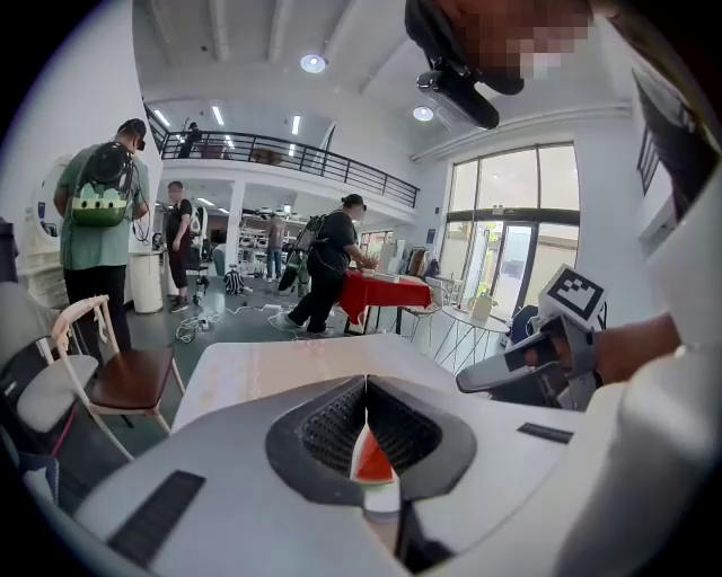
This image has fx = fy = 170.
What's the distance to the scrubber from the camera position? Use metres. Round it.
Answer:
I can't see the scrubber here.
